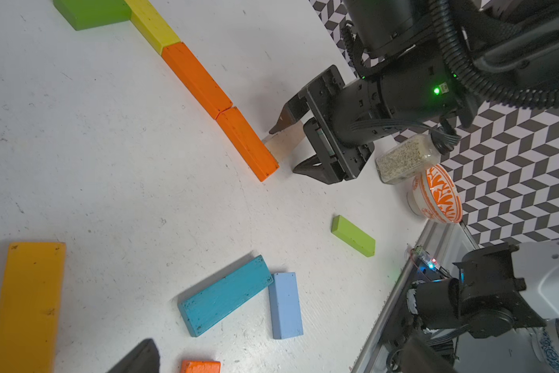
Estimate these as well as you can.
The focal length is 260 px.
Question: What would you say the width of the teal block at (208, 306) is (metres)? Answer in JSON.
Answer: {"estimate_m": 0.029}

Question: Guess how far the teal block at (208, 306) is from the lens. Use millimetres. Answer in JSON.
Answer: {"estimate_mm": 231}

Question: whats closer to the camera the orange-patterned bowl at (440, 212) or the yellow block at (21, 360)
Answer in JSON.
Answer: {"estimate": "yellow block"}

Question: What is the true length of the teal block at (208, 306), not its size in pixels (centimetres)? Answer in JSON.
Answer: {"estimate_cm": 9.2}

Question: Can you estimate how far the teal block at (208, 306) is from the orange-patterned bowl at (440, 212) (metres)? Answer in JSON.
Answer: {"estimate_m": 0.406}

